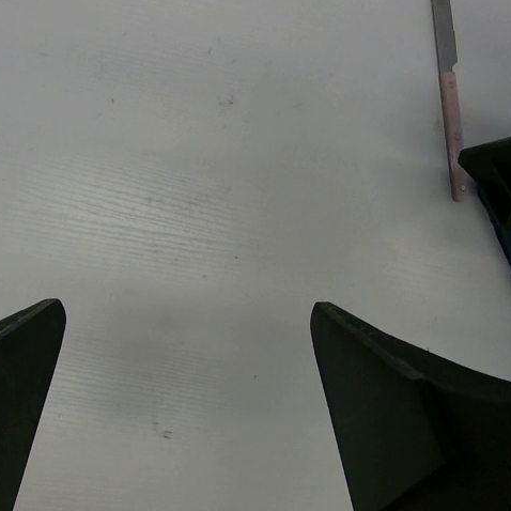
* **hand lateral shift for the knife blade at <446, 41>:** 8.7 inches to the right
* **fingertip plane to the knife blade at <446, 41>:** 12.0 inches
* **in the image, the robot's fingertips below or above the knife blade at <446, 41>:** below
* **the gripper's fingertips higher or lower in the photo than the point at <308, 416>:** higher
